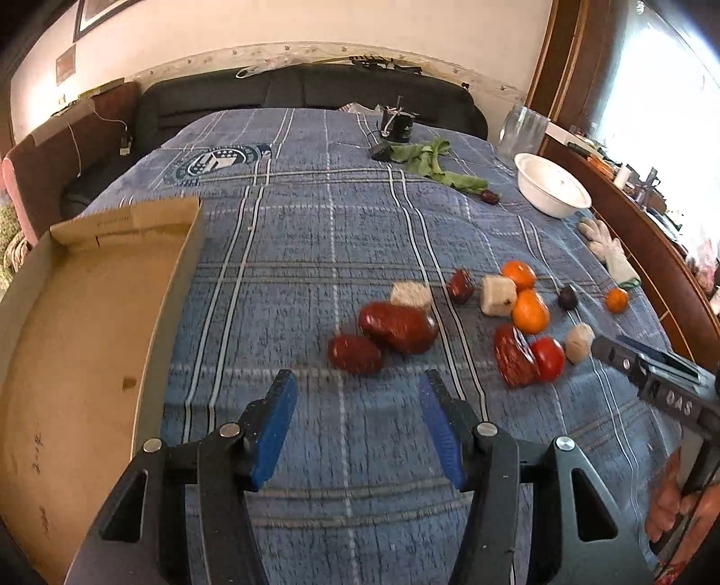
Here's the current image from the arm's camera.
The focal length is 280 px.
(1) Give three numbers, x, y, z, in centimetres: the position of the pale chunk relative to the camera, with axes x forward, y right, z down.
Solution: (17.5, 3.3, -0.5)
